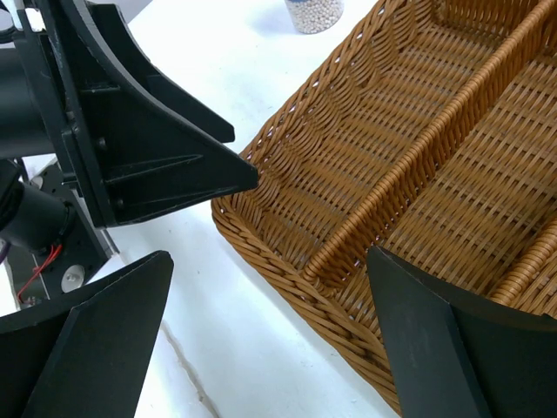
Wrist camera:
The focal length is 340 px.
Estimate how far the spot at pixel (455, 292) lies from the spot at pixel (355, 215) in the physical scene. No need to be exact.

12 cm.

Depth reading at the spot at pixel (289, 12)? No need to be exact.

37 cm.

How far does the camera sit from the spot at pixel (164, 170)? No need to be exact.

17 cm.

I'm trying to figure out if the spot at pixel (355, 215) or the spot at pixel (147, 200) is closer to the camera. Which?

The spot at pixel (147, 200).

